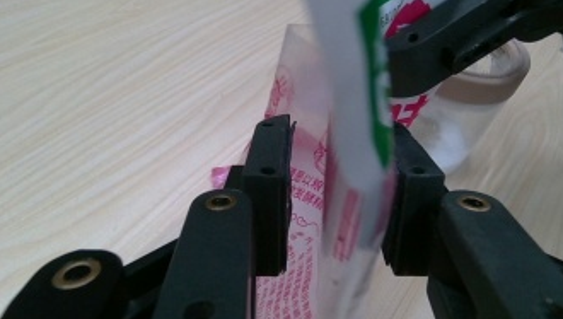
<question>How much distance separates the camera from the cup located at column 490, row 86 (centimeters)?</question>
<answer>19 centimeters from the camera.</answer>
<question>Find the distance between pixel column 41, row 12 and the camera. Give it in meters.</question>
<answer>Maybe 0.36 meters.</answer>
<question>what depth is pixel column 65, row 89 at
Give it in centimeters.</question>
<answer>29 centimeters or so.</answer>
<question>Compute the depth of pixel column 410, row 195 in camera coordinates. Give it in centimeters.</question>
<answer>Around 8 centimeters.</answer>
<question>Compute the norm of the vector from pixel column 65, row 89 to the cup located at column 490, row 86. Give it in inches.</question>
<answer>Approximately 12 inches.</answer>
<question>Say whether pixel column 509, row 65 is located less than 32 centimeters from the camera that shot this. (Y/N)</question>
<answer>Y.</answer>
